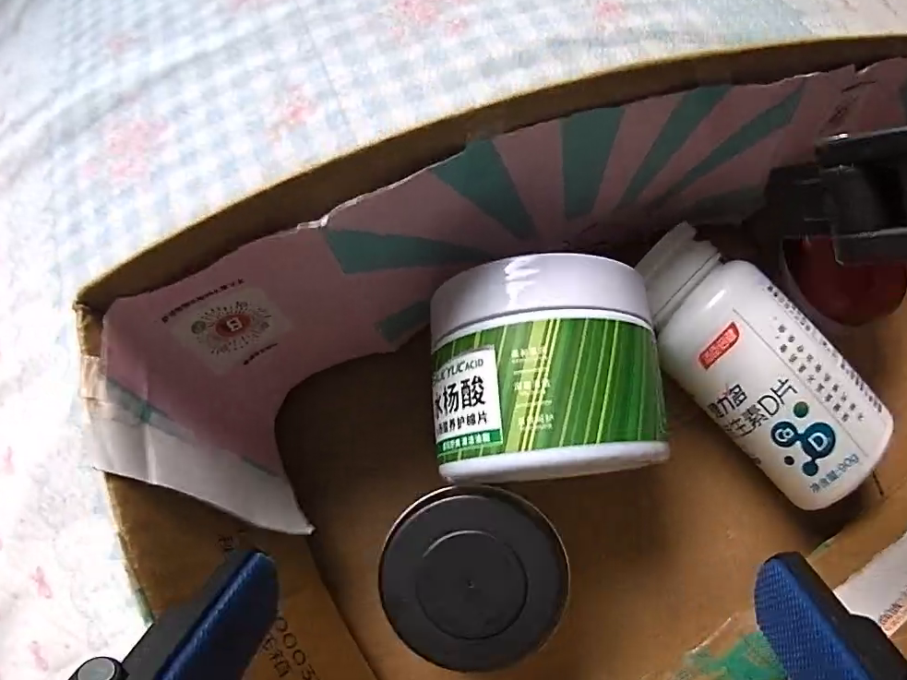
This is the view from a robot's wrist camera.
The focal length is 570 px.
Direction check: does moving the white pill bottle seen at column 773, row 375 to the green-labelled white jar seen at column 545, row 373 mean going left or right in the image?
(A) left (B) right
(A)

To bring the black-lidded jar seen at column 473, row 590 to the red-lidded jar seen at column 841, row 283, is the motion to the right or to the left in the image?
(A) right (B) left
(A)

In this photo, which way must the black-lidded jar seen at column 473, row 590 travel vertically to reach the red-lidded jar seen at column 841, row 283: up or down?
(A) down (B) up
(B)

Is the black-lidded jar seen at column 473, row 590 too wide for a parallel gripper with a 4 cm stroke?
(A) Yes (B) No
(A)

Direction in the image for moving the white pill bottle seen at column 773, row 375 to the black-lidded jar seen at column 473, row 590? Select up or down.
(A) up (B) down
(B)

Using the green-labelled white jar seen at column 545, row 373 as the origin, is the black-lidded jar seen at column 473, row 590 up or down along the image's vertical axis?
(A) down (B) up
(A)

